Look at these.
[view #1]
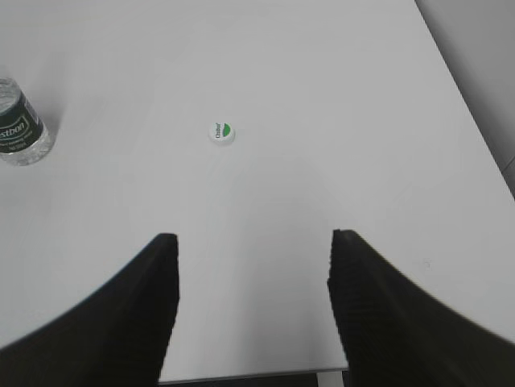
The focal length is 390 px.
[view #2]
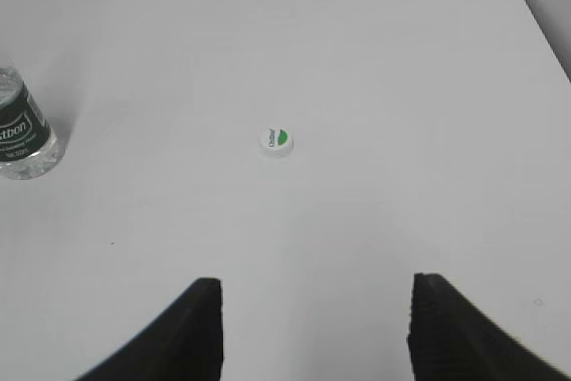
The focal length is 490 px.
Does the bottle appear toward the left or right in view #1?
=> Left
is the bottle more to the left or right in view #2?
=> Left
